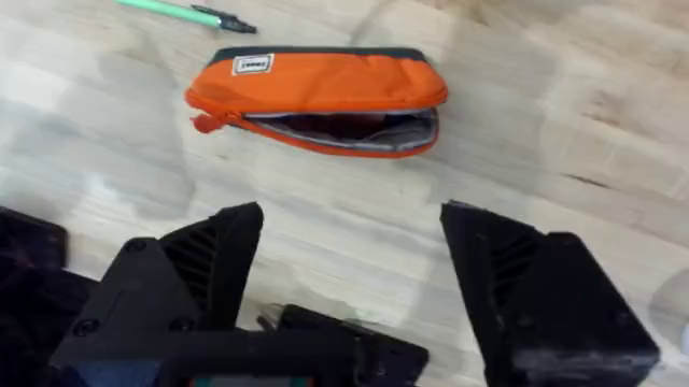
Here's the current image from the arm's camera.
- the bag at (322,91) length: 222 millimeters
- camera range to the bag at (322,91): 309 millimeters
